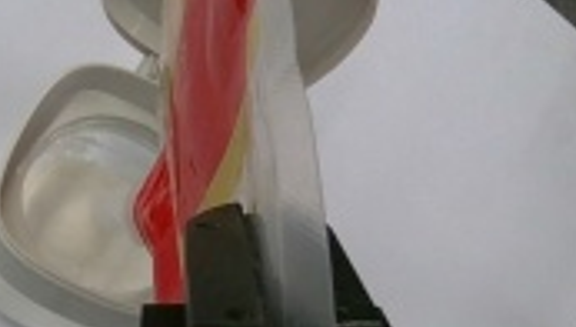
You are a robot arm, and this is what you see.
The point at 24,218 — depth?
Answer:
21.5 centimetres
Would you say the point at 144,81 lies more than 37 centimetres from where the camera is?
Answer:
no
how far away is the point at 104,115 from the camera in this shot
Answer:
24.5 centimetres
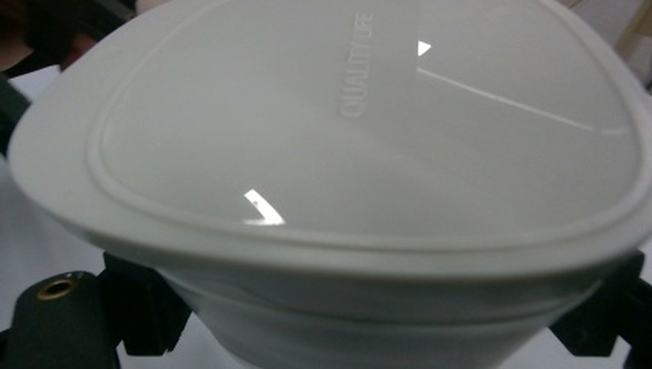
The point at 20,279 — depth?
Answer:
20.2 centimetres
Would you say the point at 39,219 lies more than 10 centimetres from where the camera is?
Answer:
yes
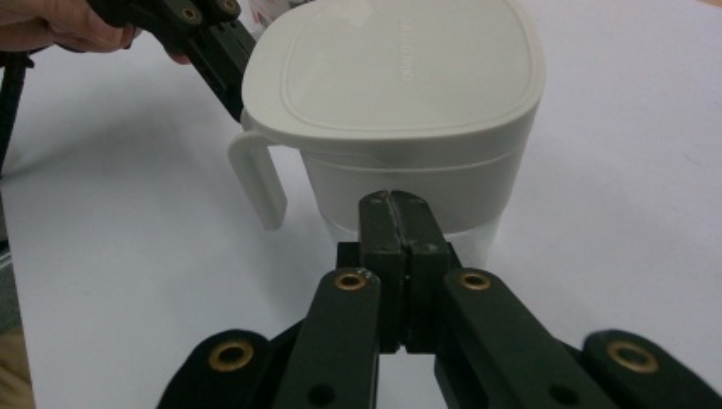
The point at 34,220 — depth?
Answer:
25.2 centimetres
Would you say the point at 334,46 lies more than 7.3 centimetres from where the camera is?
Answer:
yes
